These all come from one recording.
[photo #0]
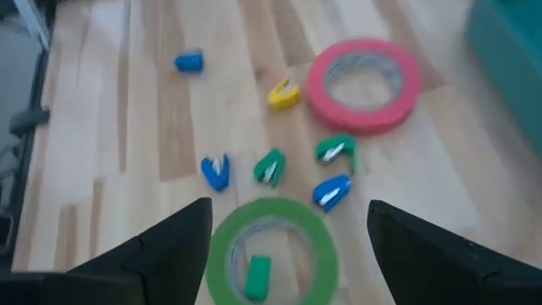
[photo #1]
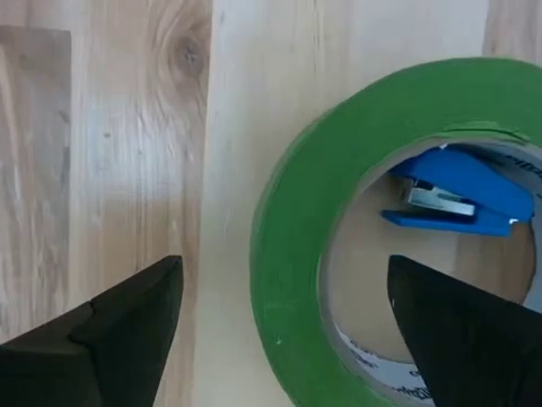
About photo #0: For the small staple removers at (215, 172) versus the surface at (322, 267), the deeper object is the small staple removers at (215, 172).
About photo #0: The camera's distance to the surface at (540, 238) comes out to 268 millimeters.
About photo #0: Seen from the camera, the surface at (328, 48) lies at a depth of 364 millimeters.
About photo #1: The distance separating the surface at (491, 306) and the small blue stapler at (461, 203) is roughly 40 millimeters.
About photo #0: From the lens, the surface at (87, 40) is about 489 millimeters away.
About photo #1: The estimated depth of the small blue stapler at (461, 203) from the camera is 107 millimeters.
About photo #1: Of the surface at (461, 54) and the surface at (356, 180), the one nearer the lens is the surface at (356, 180).
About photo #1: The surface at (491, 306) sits 74 millimeters from the camera.
